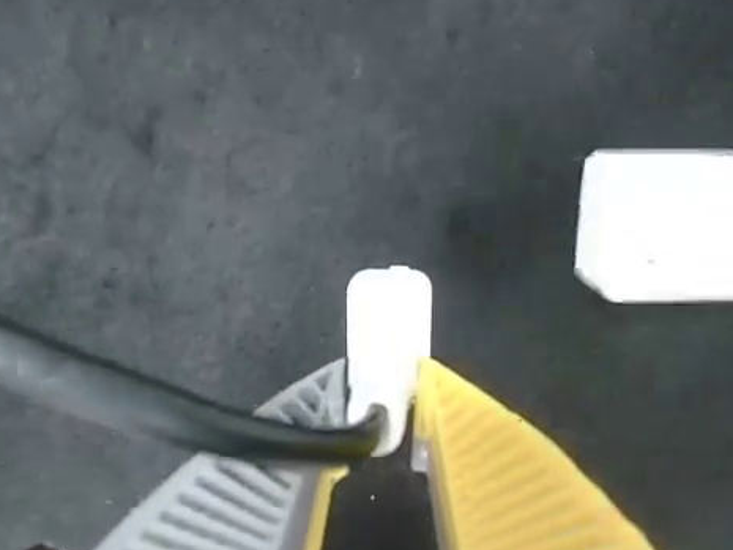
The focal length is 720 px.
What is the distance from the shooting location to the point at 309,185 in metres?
0.161

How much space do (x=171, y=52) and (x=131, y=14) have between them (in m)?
0.010

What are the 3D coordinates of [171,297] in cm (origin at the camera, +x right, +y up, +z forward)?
(-4.5, -0.5, 16.9)

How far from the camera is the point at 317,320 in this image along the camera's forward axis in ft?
0.563

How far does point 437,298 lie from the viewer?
17.0 centimetres

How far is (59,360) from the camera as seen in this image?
0.078 meters

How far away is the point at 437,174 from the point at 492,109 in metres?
0.019

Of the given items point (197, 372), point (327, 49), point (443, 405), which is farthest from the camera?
point (197, 372)

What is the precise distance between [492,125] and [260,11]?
0.055m

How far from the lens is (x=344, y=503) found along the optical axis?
18.9cm

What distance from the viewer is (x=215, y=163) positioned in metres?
0.159

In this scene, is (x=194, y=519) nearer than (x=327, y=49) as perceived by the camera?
Yes

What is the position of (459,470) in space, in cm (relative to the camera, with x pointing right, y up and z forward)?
(1.3, -2.8, 10.1)

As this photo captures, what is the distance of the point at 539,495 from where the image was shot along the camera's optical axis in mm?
95

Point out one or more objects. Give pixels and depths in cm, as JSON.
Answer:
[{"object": "black bench", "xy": [232, 92], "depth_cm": 15.5}]

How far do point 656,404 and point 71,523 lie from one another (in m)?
0.153

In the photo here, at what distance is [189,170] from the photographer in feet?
0.524
